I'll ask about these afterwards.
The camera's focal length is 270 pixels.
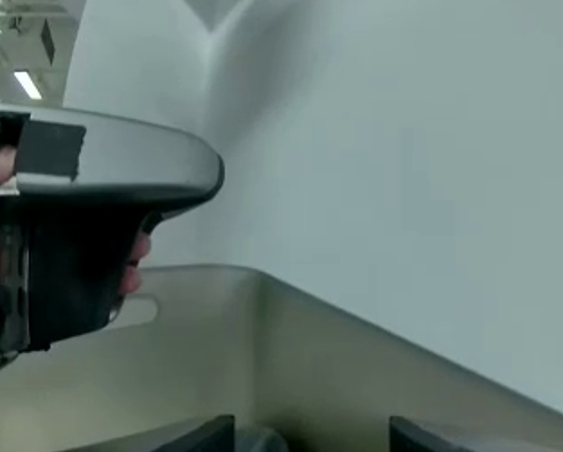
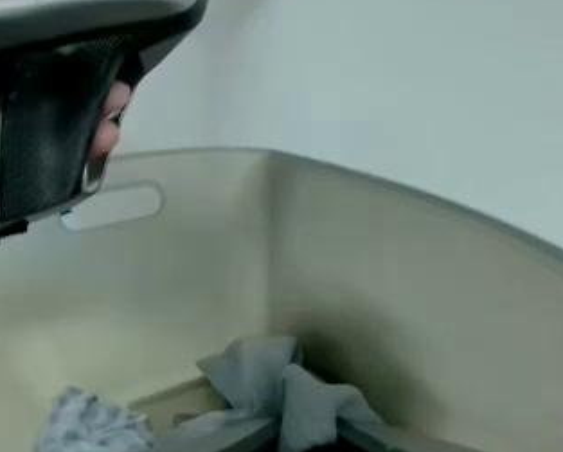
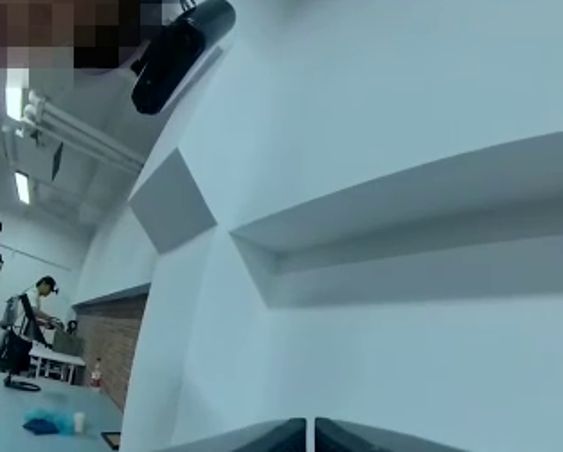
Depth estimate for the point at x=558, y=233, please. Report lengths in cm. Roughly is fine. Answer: About 29 cm.
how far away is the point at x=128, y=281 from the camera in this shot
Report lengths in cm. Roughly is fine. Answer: About 132 cm.
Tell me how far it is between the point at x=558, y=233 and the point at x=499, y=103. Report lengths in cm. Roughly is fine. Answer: About 21 cm.
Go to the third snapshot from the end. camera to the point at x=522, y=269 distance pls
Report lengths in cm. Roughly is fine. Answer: About 8 cm.
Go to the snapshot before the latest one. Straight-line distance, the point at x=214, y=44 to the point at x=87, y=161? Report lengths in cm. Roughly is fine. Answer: About 32 cm.
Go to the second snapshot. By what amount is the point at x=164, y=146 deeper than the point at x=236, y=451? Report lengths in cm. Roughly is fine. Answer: About 30 cm.
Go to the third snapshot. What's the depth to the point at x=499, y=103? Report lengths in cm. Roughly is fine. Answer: About 29 cm.
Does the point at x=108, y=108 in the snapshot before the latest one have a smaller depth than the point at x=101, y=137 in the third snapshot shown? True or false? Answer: True.
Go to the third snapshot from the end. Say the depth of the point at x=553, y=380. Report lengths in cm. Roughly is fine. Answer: About 6 cm.
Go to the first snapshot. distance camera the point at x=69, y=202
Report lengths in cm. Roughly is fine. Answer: About 8 cm.
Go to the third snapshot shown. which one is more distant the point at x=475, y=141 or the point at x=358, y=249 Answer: The point at x=358, y=249.
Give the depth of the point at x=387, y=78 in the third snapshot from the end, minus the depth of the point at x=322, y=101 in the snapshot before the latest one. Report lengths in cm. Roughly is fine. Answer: -23 cm.
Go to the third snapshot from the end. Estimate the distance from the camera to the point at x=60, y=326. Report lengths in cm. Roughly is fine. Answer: About 11 cm.
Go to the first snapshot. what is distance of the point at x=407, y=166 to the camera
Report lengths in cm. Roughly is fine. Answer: About 13 cm.
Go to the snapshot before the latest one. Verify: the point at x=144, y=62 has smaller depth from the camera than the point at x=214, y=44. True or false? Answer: True.
